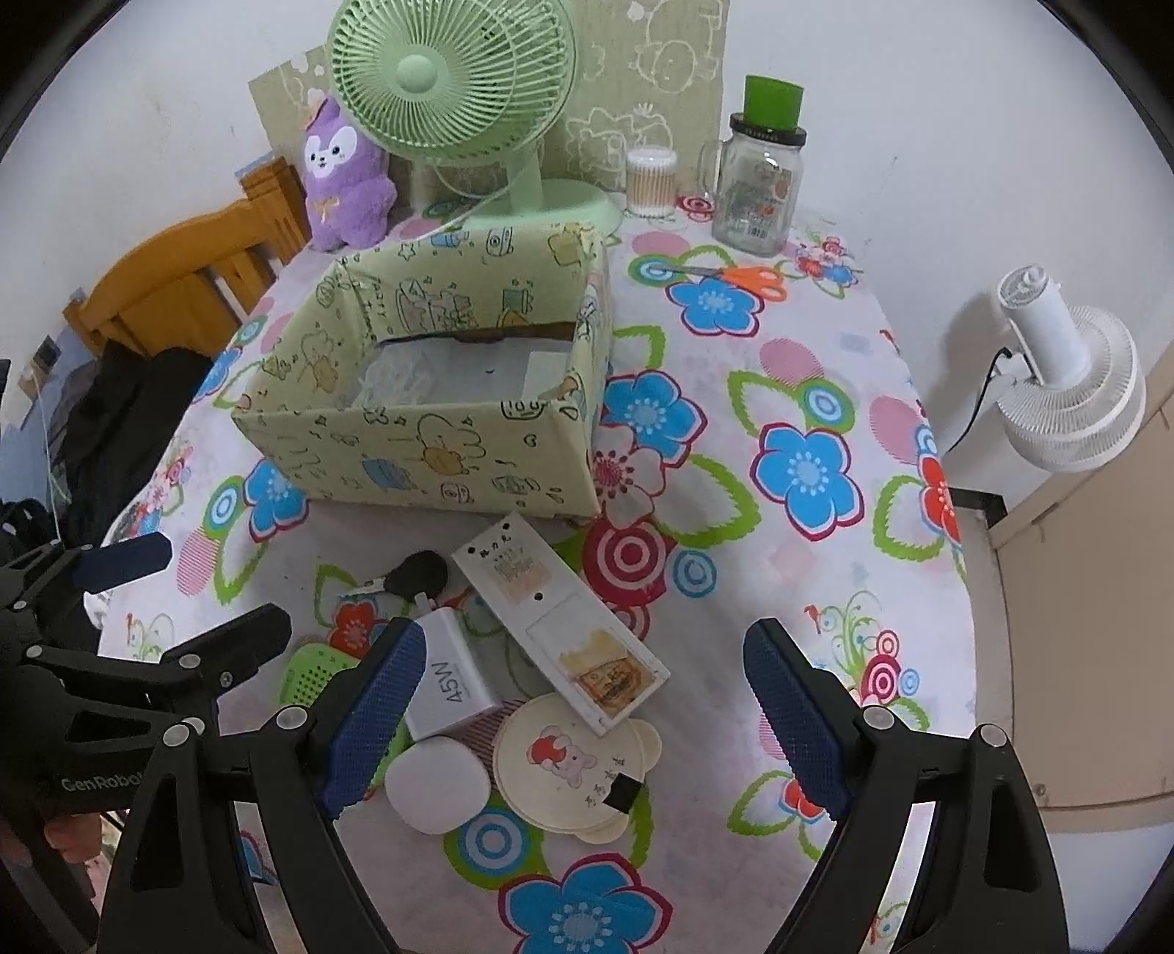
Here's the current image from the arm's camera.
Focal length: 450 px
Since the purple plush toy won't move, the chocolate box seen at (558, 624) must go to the left in the image to meet it.
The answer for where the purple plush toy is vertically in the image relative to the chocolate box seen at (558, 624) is up.
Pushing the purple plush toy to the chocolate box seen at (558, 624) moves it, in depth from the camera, closer
